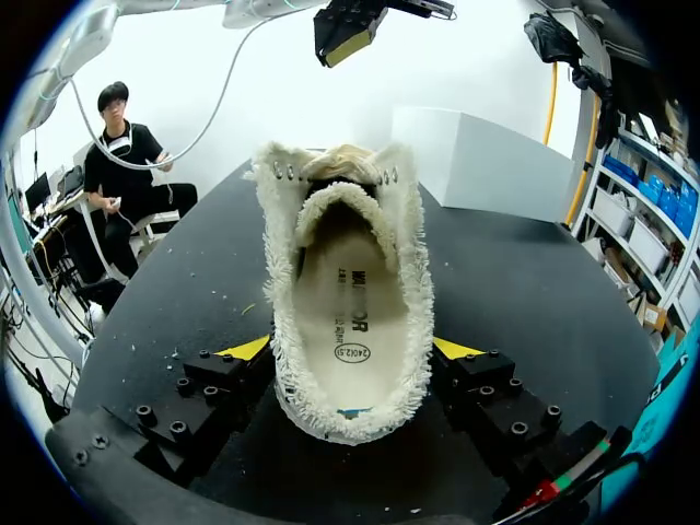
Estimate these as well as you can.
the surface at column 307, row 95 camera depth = 111.4 cm
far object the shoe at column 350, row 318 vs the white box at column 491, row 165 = the white box
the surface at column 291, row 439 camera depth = 8.6 cm
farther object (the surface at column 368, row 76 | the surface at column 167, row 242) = the surface at column 368, row 76
